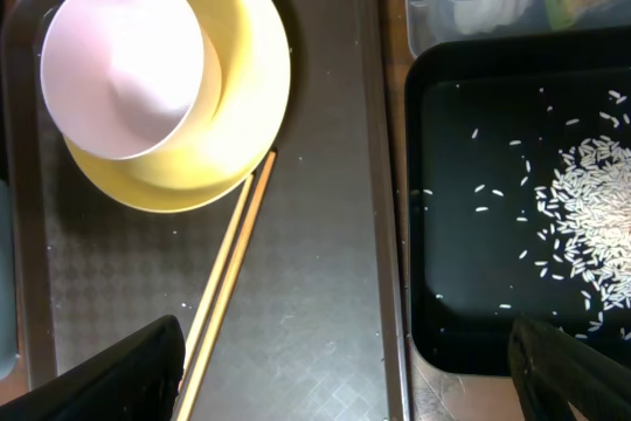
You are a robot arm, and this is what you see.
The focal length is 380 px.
**Question:** How far are the gripper fingertips from the black tray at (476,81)?
**Answer:** 0.208 meters

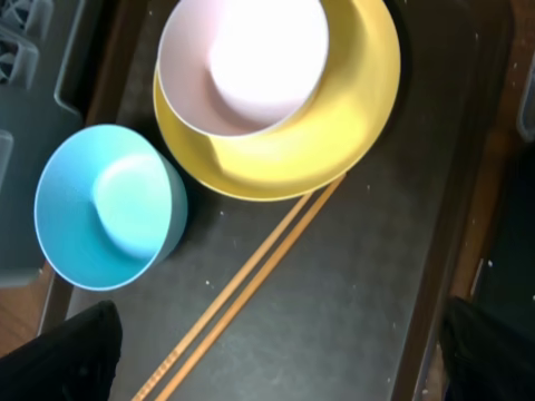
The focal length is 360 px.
**Question:** How far are the gripper fingertips from the yellow plate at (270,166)?
**Answer:** 0.189 meters

